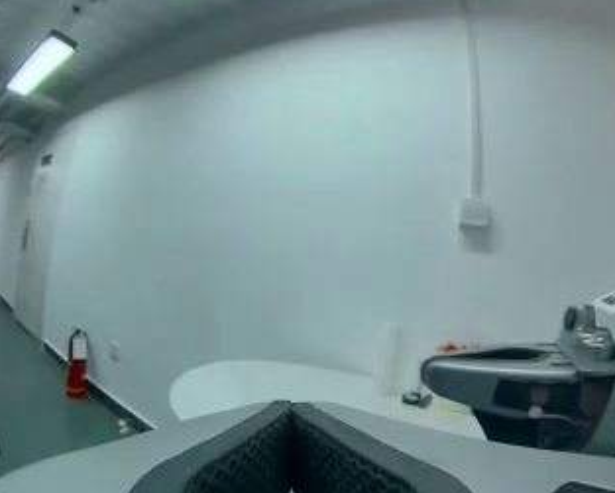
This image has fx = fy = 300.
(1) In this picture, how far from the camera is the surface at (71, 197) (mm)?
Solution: Maybe 2005 millimeters.
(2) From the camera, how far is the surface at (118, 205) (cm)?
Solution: Approximately 167.0 centimeters.
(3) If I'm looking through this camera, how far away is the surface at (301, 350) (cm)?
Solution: Approximately 105.8 centimeters.
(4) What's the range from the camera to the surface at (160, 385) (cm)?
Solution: Approximately 133.3 centimeters.
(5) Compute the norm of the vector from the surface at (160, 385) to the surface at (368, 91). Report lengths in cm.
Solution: Roughly 168.7 centimeters.
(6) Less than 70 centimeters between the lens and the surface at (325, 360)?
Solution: No
